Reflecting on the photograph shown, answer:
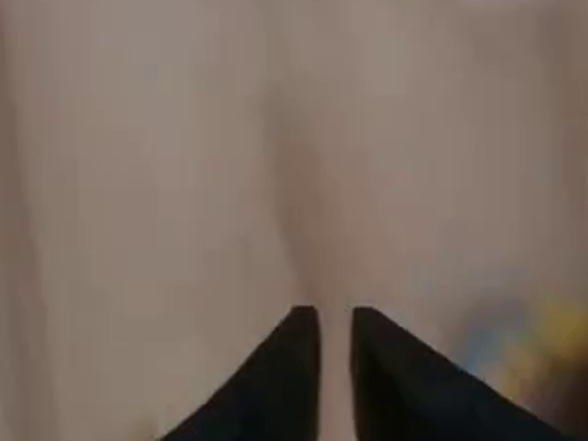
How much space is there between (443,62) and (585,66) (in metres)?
0.063

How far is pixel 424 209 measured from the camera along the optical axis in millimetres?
280

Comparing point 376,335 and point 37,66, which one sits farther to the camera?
point 37,66

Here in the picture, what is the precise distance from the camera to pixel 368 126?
0.282 metres

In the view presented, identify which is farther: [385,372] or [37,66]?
[37,66]

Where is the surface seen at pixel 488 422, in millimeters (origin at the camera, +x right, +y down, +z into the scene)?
(21, 22, 66)

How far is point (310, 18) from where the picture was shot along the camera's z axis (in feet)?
0.934

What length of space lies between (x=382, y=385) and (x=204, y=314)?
20.2 centimetres

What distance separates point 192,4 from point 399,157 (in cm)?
11.7

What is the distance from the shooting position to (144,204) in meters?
0.281

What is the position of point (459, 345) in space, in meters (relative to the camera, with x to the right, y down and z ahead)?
(0.073, 0.055, 0.276)

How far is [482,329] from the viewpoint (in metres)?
0.277

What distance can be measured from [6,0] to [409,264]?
0.219 meters

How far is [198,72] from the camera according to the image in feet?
0.930

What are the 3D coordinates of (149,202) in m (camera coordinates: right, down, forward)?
(-0.065, -0.008, 0.281)

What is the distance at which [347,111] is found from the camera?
282 millimetres

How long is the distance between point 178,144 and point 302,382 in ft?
0.718

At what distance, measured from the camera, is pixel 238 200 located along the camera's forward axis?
0.920 feet

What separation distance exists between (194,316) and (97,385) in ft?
0.175

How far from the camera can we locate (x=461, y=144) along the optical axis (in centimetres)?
28.1

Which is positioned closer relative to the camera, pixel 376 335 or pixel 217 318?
pixel 376 335
